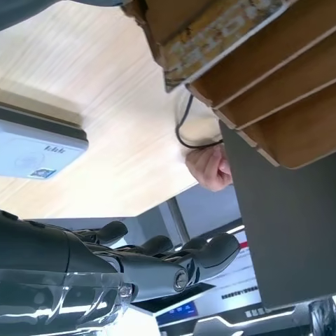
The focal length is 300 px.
For this image, determine the depth of the card reader at [15, 147].
a. 283 millimeters
b. 89 millimeters
c. 131 millimeters
d. 193 millimeters
a
What's the z-distance of pixel [254, 183] from the camera?
a. 1299 millimeters
b. 332 millimeters
c. 523 millimeters
d. 824 millimeters
b
what's the real distance pixel [198, 54] to the card reader at [15, 147]
a. 448 millimeters
b. 225 millimeters
b
depth from camera for pixel [319, 112]
a. 122 millimeters
b. 227 millimeters
c. 66 millimeters
d. 36 millimeters
b
Estimate the true distance between pixel [319, 112] and pixel [283, 283].
a. 316 millimeters
b. 113 millimeters
c. 224 millimeters
d. 159 millimeters
d
How far off is pixel [303, 211] from pixel [273, 203]?
a. 51 millimeters
b. 31 millimeters
b
So how far away from us is pixel [253, 79] in this picture?
a. 93 millimeters
b. 174 millimeters
b
pixel [198, 54] or pixel [283, 283] nearer to camera
a. pixel [198, 54]
b. pixel [283, 283]
a
